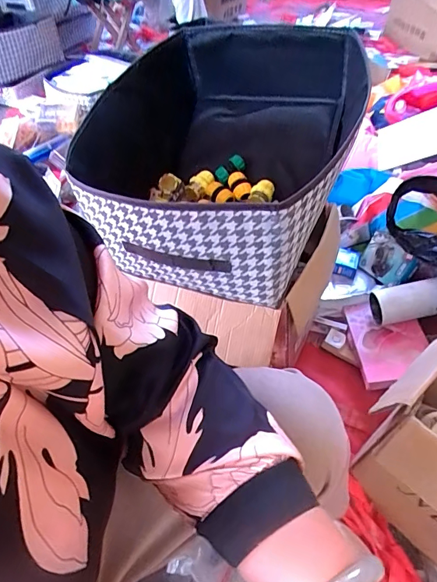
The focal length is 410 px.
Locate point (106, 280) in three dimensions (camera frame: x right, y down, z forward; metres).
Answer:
(-0.067, -0.006, 0.247)

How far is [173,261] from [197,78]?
46.3cm

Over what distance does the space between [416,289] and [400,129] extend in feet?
1.915

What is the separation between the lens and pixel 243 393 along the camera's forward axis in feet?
1.060

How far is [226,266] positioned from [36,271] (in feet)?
1.096

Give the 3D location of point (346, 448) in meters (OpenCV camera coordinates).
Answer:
(0.120, 0.148, 0.389)

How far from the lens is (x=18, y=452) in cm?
21.6

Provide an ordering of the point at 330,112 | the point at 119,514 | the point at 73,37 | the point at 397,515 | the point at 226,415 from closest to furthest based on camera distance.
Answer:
the point at 226,415 < the point at 119,514 < the point at 397,515 < the point at 330,112 < the point at 73,37

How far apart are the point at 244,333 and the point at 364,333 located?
43.3cm

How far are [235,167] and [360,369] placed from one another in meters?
0.510

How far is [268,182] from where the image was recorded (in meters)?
0.677

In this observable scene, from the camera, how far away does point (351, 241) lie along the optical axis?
1063 mm

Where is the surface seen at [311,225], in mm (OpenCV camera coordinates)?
(115, -81, 512)

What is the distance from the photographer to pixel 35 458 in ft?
0.746

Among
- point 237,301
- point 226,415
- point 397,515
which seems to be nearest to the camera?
point 226,415

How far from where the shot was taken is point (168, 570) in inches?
26.18

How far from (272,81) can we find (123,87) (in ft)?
0.847

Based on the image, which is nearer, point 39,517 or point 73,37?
point 39,517

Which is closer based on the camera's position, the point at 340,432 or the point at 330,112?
the point at 340,432

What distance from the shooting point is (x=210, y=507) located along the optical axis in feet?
0.897

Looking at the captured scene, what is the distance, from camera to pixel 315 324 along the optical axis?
0.984 metres

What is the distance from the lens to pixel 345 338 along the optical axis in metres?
0.931

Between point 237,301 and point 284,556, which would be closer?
point 284,556
